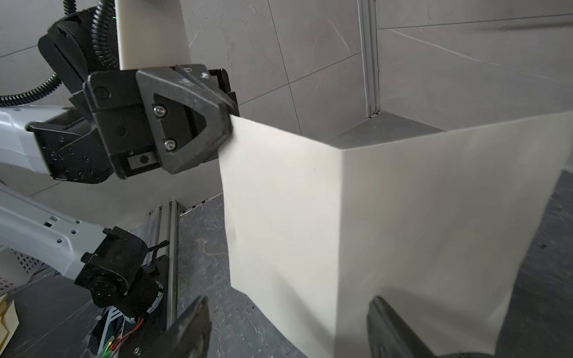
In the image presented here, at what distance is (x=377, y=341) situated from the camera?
84mm

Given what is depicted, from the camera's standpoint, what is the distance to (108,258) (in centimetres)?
36.2

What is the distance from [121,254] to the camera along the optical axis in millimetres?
379

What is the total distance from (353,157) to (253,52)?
64.2cm

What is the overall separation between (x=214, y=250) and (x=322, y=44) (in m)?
0.610

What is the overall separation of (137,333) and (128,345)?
0.018 metres

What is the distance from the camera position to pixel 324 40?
2.241ft

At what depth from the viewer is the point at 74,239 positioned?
343 millimetres

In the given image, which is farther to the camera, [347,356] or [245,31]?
[245,31]

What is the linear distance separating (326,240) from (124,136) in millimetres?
150

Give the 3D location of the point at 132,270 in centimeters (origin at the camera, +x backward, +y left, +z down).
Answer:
(-38.7, 24.9, 13.8)

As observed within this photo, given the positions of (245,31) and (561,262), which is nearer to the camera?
(561,262)

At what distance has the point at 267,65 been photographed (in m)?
0.652

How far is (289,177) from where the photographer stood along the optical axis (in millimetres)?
97

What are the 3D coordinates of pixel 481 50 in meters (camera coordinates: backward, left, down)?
(-0.469, -0.402, -0.248)

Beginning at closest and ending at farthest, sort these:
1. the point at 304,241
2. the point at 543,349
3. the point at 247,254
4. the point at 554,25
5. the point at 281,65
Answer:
the point at 304,241, the point at 247,254, the point at 543,349, the point at 554,25, the point at 281,65

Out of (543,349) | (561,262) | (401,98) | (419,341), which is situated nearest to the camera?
(419,341)

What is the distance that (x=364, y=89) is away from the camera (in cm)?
80.1

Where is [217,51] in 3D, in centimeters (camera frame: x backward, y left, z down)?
(-59.4, 17.7, -30.7)

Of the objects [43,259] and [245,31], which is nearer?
[43,259]

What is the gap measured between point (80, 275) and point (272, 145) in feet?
1.350

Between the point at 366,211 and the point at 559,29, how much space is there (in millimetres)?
546

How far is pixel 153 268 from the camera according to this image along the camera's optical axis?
0.494 m
